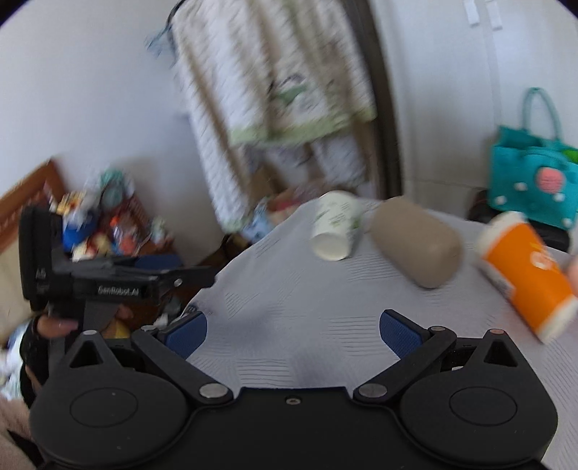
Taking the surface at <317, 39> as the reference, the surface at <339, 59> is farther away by 9.0 cm.
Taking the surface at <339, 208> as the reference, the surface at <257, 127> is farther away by 23.5 cm.
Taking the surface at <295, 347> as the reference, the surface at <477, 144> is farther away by 38.5 cm.
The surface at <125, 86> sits 90.6 cm from the camera.
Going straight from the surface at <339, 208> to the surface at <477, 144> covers 66.5 cm.
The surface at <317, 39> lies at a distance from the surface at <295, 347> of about 79.5 cm.
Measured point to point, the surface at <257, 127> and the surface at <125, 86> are 91.4 cm apart.
